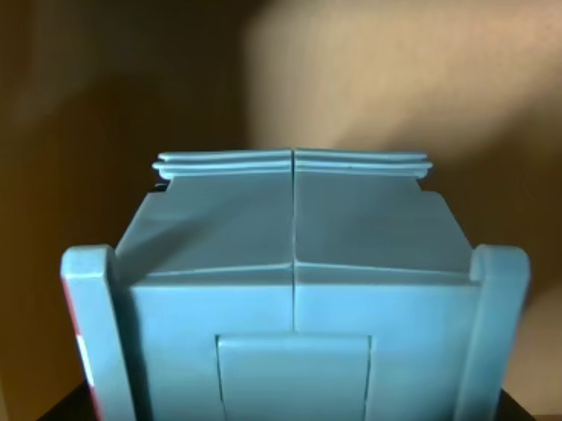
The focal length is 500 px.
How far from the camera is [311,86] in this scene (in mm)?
172

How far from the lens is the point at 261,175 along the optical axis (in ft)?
0.30

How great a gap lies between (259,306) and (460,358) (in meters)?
0.03

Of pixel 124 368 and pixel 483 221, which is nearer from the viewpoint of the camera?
pixel 124 368

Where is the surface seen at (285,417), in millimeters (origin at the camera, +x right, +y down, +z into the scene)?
(1, 28, 69)

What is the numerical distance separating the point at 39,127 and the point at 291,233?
0.259ft

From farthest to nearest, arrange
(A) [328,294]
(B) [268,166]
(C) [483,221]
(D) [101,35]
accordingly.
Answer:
1. (C) [483,221]
2. (D) [101,35]
3. (B) [268,166]
4. (A) [328,294]

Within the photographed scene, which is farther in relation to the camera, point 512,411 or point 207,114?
point 207,114

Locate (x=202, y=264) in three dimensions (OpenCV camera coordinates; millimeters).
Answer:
(-10, 7, 66)

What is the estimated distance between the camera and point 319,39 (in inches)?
6.59

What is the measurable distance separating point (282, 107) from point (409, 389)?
0.12 m

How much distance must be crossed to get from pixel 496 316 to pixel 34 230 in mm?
99

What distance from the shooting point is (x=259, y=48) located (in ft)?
0.55

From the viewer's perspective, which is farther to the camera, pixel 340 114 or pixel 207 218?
pixel 340 114

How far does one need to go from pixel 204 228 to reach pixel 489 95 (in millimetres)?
137

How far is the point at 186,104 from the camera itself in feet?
0.57

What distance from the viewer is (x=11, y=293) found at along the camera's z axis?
10.4cm

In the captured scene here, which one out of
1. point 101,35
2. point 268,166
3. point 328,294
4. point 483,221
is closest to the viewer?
point 328,294

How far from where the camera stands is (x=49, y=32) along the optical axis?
0.414 feet

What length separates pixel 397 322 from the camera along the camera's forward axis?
6.2 centimetres

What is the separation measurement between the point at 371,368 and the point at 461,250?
0.02 metres

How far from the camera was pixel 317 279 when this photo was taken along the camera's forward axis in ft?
0.20

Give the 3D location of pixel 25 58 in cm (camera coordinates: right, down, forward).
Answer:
(-5.9, -3.5, 11.3)
